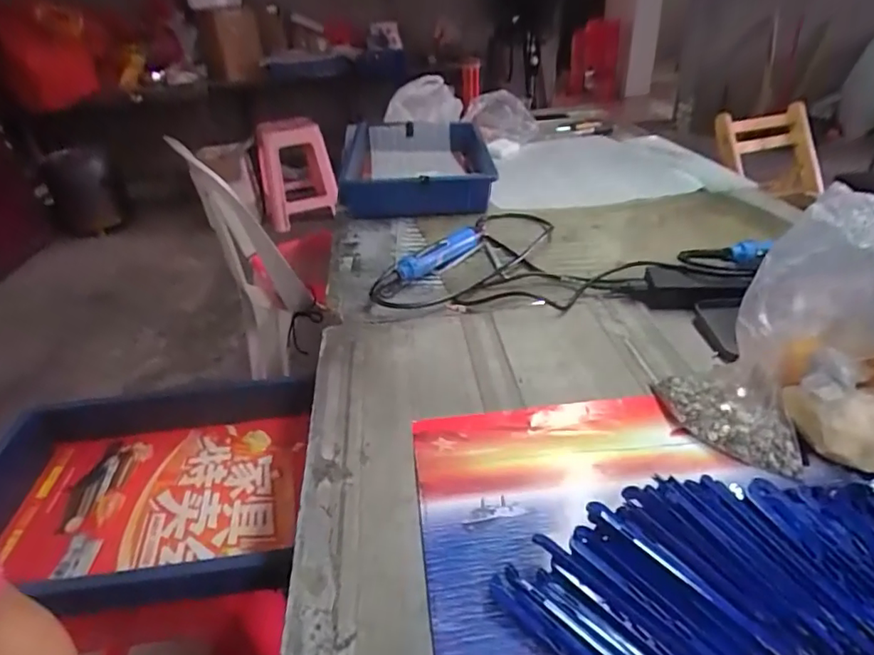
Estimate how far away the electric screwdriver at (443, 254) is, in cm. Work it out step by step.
Opposite edges: (397, 275), (480, 236)
Actual size parallel to the image plane ~ 13.9 cm
Apparent size = sqrt((480 - 397)**2 + (275 - 236)**2) = 92 px
Focal length ~ 530 px
Distance from the camera = focal length * actual size / apparent size = 530 * 13.9 / 92 = 80.1 cm
